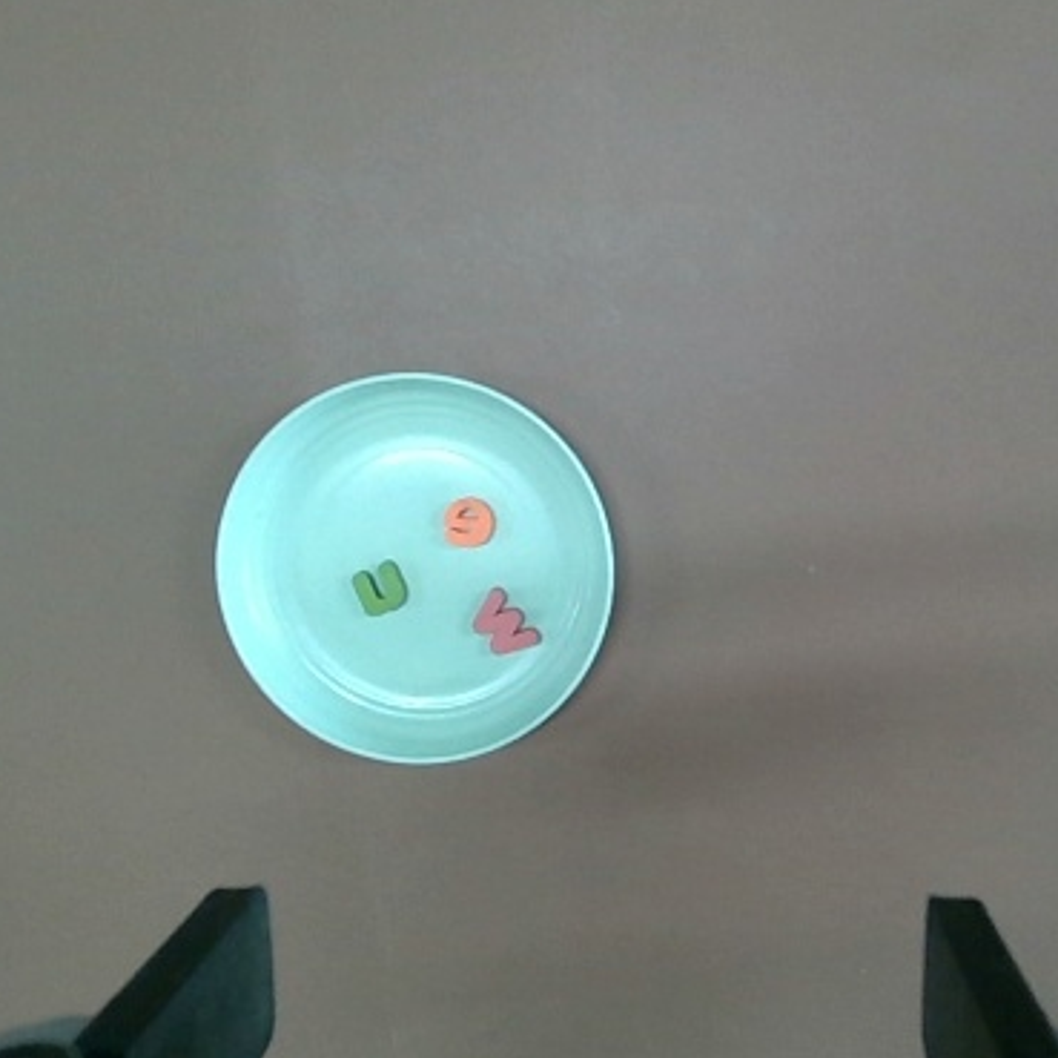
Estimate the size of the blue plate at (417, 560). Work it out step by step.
Real size: about 19.8 cm
Edge pixels: (216, 567), (612, 567)
Apparent size = 612 - 216 = 396 px
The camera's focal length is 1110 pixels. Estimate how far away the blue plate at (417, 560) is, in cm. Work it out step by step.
Distance from the camera = focal length * real size / apparent size = 1110 * 19.8 / 396 = 55.5 cm
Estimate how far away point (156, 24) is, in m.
0.546
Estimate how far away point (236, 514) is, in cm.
55.2
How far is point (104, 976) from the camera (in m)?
0.604
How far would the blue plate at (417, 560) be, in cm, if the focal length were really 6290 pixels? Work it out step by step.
Distance from the camera = focal length * real size / apparent size = 6290 * 19.8 / 396 = 314.5 cm
